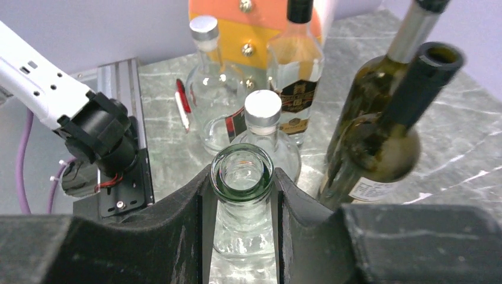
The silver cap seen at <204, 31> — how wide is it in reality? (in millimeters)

Approx. 30 millimeters

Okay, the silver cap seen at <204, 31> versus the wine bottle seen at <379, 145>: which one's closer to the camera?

The wine bottle

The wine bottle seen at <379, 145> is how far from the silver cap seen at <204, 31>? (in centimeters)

Approx. 22.1 centimeters

